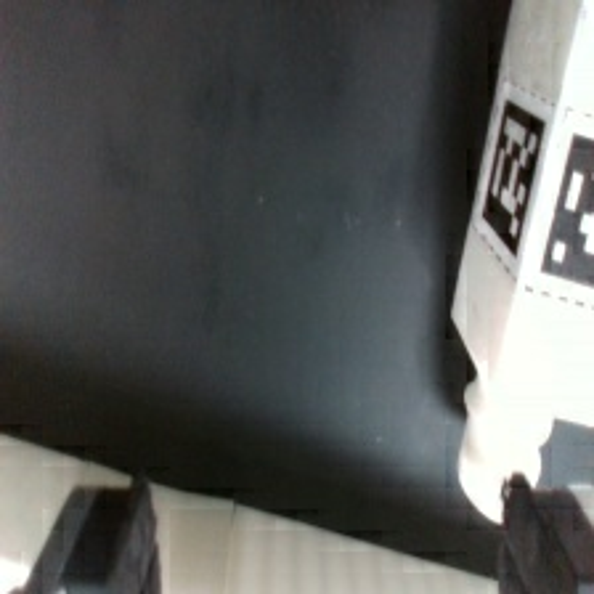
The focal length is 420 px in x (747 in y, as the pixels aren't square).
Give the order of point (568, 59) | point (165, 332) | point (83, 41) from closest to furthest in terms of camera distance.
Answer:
point (568, 59) → point (83, 41) → point (165, 332)

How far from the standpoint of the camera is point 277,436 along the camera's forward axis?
149 millimetres

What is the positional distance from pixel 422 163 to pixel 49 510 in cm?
13.1

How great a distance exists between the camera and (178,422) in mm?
146

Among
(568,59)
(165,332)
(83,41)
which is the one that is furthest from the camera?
(165,332)

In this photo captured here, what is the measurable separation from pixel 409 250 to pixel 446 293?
0.62 inches

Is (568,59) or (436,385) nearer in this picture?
(568,59)

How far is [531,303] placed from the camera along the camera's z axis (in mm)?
107

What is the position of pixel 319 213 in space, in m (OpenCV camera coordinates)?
(0.006, -0.014, 0.131)

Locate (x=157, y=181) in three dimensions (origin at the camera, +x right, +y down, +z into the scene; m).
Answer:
(-0.043, -0.019, 0.127)

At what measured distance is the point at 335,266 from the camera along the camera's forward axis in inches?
5.32

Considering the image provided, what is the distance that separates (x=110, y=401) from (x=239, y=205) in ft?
0.197

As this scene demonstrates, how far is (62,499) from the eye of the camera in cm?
13.5

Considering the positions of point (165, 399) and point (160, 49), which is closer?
point (160, 49)

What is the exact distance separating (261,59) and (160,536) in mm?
91

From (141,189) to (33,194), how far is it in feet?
0.106

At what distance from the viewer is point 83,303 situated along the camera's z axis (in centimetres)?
13.5

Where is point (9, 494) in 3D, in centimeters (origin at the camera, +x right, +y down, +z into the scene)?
(-9.1, 3.5, 13.0)

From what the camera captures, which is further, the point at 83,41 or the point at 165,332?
the point at 165,332

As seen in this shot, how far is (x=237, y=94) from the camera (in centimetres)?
12.2

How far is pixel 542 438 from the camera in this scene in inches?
4.88

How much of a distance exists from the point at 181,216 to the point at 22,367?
2.45 inches

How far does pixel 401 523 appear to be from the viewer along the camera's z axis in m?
0.159
